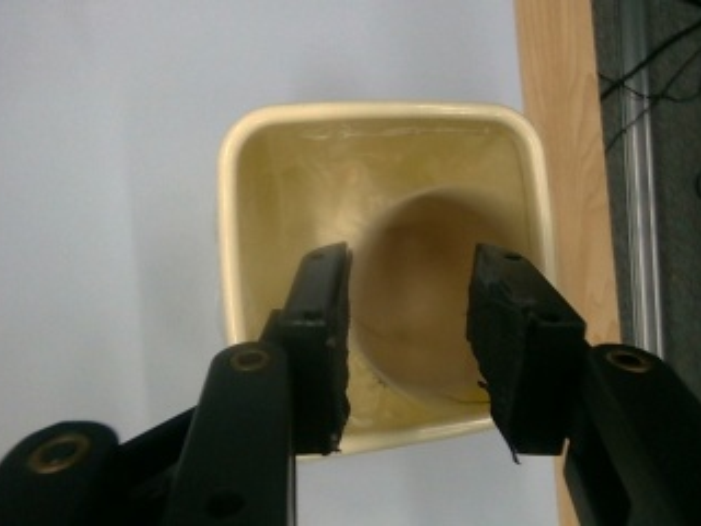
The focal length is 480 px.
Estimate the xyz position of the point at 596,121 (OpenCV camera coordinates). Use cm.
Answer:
(23.0, -13.2, 43.7)

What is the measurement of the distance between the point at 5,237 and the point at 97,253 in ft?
0.181

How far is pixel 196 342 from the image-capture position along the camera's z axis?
0.338m

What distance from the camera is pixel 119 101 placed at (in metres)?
0.327

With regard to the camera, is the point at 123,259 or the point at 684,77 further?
the point at 684,77

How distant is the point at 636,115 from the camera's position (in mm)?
1252

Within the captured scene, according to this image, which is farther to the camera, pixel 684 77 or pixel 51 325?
pixel 684 77

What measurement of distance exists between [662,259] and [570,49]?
1.069 meters

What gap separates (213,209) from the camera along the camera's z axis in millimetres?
341

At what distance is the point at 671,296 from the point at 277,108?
1.403m

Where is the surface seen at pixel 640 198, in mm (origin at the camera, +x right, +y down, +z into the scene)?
(779, -174, 1251)

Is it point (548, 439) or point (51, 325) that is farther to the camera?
point (51, 325)

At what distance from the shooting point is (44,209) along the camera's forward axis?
12.47 inches

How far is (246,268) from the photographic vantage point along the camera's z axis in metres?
0.208

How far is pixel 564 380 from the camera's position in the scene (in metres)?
0.078

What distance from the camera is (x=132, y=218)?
12.95 inches

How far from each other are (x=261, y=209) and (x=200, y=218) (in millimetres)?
135
